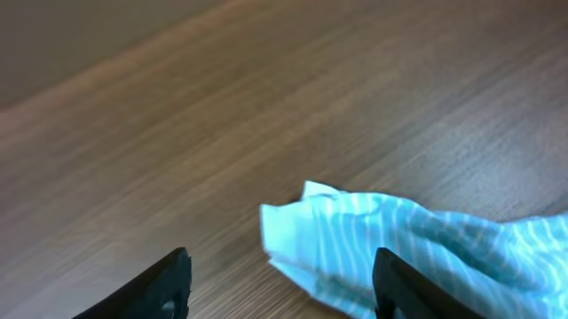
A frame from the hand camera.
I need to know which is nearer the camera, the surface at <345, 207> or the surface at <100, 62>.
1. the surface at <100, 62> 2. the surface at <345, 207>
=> 2
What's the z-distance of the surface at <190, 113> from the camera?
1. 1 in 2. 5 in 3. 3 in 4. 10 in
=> 4
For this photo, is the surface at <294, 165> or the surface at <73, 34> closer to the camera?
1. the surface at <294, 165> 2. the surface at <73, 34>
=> 1
